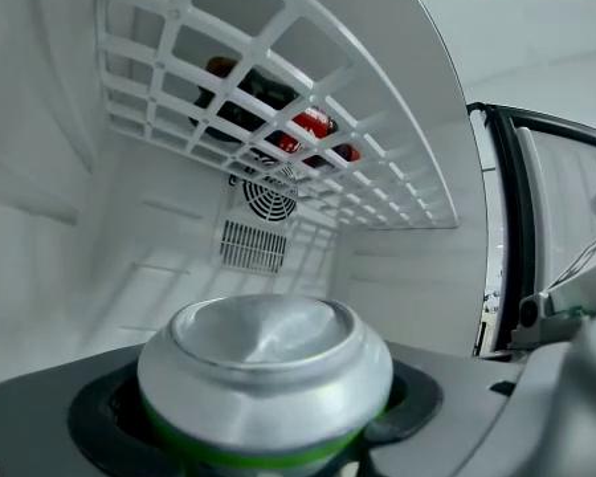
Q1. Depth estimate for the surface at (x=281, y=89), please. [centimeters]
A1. 13.2 cm

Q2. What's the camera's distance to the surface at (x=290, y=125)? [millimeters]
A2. 112 mm

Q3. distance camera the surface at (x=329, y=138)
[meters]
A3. 0.122 m

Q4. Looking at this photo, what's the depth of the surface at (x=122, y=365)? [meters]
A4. 0.057 m

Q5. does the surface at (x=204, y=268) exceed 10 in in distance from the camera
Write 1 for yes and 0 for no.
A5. 0

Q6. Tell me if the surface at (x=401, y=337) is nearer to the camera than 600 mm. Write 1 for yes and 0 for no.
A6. 1

